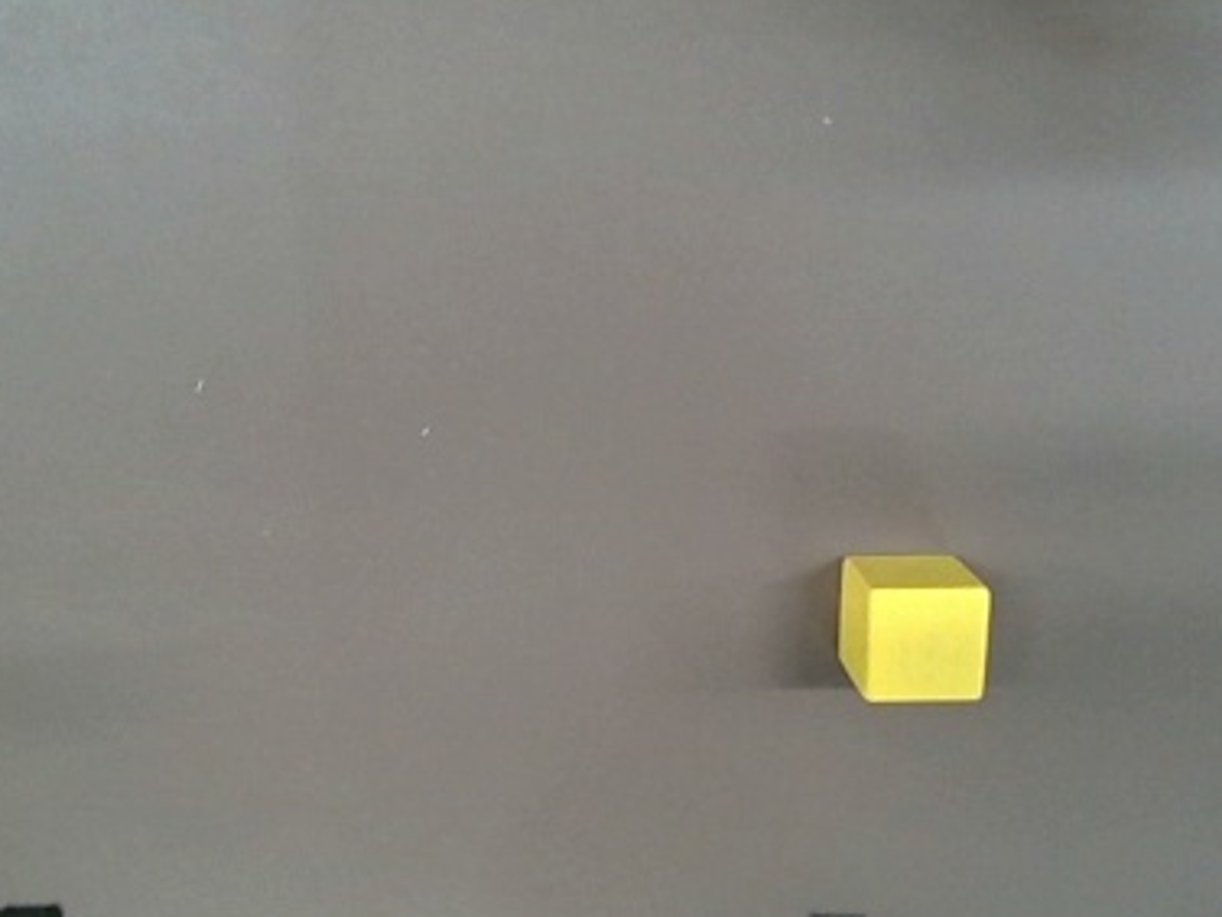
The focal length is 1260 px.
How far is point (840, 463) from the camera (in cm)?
54.7
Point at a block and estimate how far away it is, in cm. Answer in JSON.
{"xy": [914, 632], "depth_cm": 51.3}
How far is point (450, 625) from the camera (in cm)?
56.9
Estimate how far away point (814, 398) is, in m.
0.540
